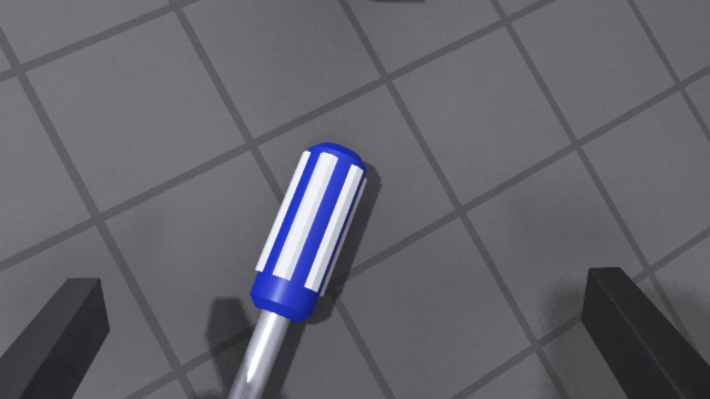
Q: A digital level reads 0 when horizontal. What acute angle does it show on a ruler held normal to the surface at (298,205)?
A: 37 deg
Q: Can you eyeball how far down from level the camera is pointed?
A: 74 deg
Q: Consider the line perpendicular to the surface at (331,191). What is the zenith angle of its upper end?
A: 6 deg
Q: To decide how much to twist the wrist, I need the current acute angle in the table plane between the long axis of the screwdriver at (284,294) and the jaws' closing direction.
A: 68 deg
